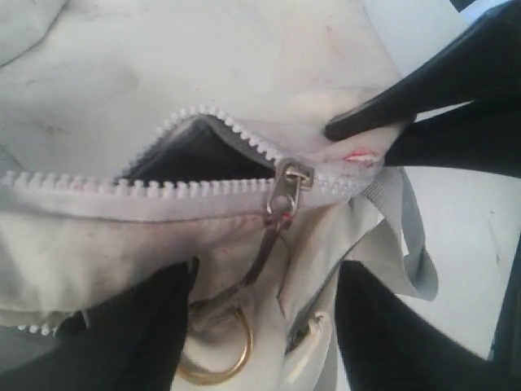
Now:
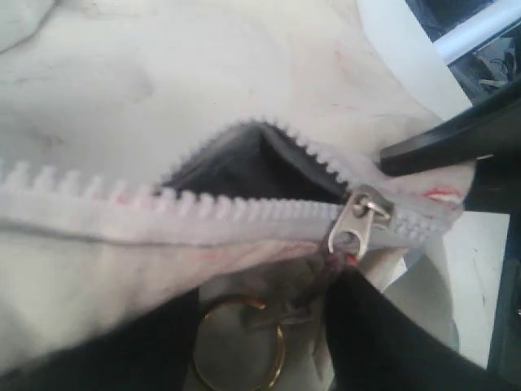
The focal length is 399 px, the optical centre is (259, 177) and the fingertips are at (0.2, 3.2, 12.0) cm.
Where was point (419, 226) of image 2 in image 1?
[339, 184]
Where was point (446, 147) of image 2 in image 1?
[370, 114]
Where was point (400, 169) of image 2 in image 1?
[342, 134]
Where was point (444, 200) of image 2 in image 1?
[360, 160]
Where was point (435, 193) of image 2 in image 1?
[352, 155]
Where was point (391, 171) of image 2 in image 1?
[335, 137]
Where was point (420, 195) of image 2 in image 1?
[341, 158]
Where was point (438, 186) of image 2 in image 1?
[356, 150]
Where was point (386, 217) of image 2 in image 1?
[307, 180]
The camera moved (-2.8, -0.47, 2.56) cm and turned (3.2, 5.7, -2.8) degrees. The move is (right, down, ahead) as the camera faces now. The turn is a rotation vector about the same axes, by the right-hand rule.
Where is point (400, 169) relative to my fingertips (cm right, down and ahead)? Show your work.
In image 1: (342, 134)
Lens distortion: small
With the camera's turn undone = (342, 134) rotated by (-3.2, -5.7, 2.8) degrees = (302, 160)
Disparity in x = 302 - 400 = -98 px
Pixels from centre = 302 - 259 = 43 px
Depth = (focal length * move right - pixels from centre * move ahead) / disparity = (399 * (-2.8) - 43 * 2.56) / (-98) = (-1117.2 - 110.08) / (-98) = -1227.28 / (-98) = 12.5 cm
Right of the camera = (x - centre x) * depth / focal length = (400 - 259) * 12.5 / 399 = 4.4 cm
Down from the camera = (y - centre y) * depth / focal length = (169 - 177) * 12.5 / 399 = -0.3 cm
From the fingertips = (right, down, depth) - fingertips = (4.4, -0.3, 12.5) - (0.2, 3.2, 12.0) = (4.2, -3.5, 0.5) cm
Between the fingers? no
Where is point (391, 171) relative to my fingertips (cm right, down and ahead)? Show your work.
In image 1: (335, 137)
Lens distortion: small
With the camera's turn undone = (335, 137) rotated by (-3.2, -5.7, 2.8) degrees = (296, 163)
Disparity in x = 296 - 391 = -95 px
Pixels from centre = 296 - 259 = 37 px
Depth = (focal length * move right - pixels from centre * move ahead) / disparity = (399 * (-2.8) - 37 * 2.56) / (-95) = (-1117.2 - 94.72) / (-95) = -1211.92 / (-95) = 12.8 cm
Right of the camera = (x - centre x) * depth / focal length = (391 - 259) * 12.8 / 399 = 4.2 cm
Down from the camera = (y - centre y) * depth / focal length = (171 - 177) * 12.8 / 399 = -0.2 cm
From the fingertips = (right, down, depth) - fingertips = (4.2, -0.2, 12.8) - (0.2, 3.2, 12.0) = (4.0, -3.4, 0.8) cm
Between the fingers? no
